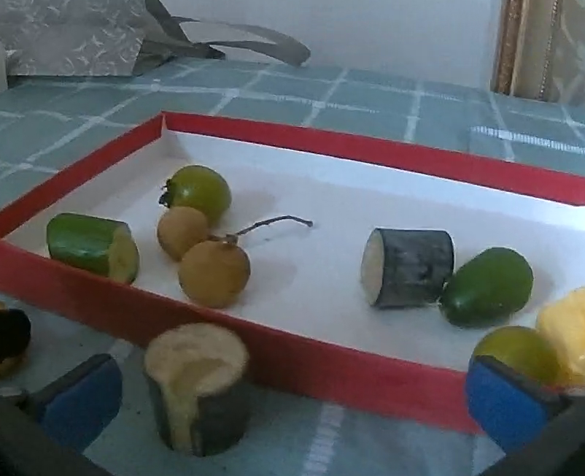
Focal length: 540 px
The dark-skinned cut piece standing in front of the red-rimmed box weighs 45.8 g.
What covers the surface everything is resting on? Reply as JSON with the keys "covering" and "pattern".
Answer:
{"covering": "blue-green cloth", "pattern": "pale crossing lines"}
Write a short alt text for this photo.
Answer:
A gripper's view of whole fruits and cut green pieces in and around a shallow white box with a red rim.
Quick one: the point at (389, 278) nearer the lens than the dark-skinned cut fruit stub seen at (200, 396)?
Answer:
no
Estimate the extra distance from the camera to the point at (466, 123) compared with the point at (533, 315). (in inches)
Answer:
Roughly 10.4 inches farther from the camera.
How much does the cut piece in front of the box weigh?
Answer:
45.8 g
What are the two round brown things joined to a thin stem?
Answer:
They look like two small round brown fruits, possibly longans.
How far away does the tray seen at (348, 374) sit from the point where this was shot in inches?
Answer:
Roughly 7.1 inches.
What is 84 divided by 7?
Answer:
84 divided by 7 is 12.
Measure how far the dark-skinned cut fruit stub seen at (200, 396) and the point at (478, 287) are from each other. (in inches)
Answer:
Looks like 5.1 inches.
